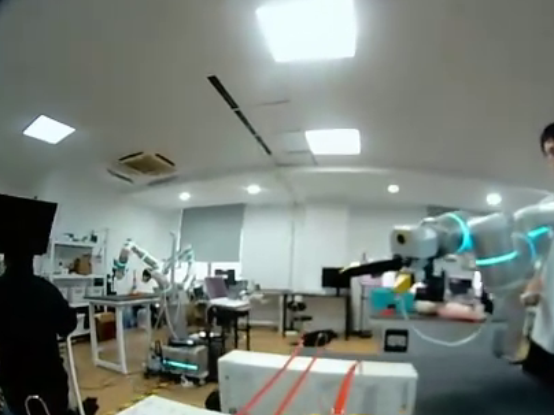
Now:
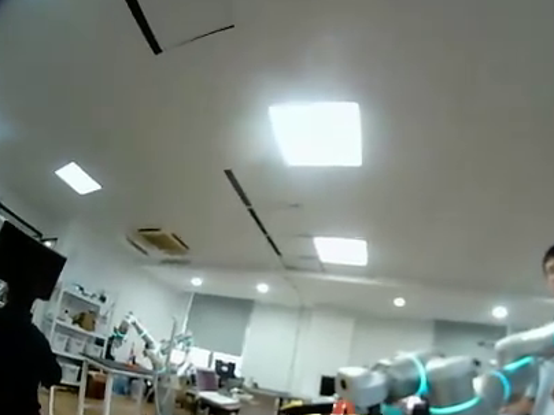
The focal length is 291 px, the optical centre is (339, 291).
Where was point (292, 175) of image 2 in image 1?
[281, 72]
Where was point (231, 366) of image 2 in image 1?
[230, 273]
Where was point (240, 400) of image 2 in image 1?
[250, 300]
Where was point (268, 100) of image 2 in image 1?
[254, 3]
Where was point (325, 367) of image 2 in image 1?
[325, 259]
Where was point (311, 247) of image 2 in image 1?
[303, 141]
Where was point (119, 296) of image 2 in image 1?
[110, 231]
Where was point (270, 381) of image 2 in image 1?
[272, 281]
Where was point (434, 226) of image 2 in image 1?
[428, 113]
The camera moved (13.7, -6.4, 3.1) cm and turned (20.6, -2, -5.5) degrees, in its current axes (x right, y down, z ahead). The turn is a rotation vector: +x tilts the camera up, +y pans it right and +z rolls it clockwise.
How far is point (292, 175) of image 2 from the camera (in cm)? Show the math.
In image 1: (281, 72)
Lens distortion: too large to triangulate
Depth ≈ 229.1 cm
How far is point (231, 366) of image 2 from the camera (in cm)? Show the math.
In image 1: (230, 273)
Lens distortion: too large to triangulate
Depth ≈ 496.2 cm
